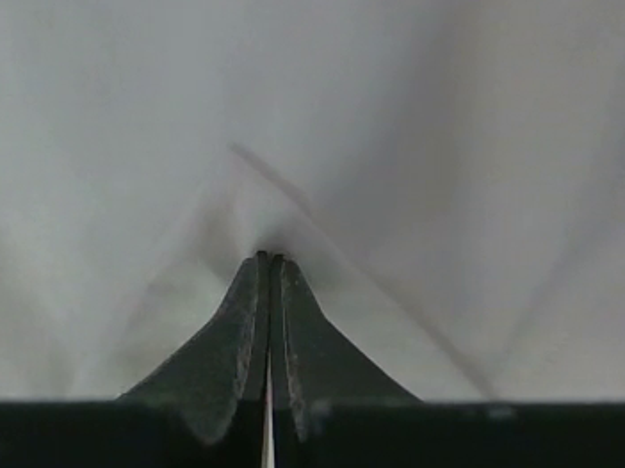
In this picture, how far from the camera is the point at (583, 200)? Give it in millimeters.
~138 mm
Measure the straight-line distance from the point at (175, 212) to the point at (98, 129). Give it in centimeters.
~2.5 cm
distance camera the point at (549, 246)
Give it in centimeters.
~14.3 cm
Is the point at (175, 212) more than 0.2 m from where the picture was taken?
No
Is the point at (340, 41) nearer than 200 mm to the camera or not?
Yes
